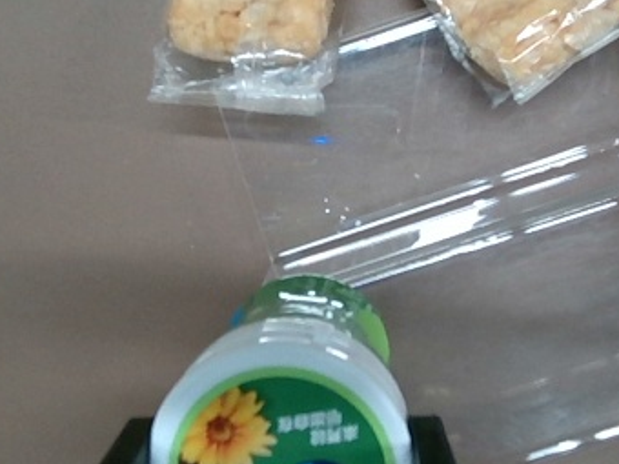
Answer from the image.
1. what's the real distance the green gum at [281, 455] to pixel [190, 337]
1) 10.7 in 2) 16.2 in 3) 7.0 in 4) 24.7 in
3
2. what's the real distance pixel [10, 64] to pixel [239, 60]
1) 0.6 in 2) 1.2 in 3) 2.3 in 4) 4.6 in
4
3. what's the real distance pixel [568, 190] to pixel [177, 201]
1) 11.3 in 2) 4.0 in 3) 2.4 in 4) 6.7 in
4
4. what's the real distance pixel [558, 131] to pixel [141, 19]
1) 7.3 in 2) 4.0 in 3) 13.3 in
1
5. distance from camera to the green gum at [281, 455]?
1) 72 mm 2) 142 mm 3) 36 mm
2
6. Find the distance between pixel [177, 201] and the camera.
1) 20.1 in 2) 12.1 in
2
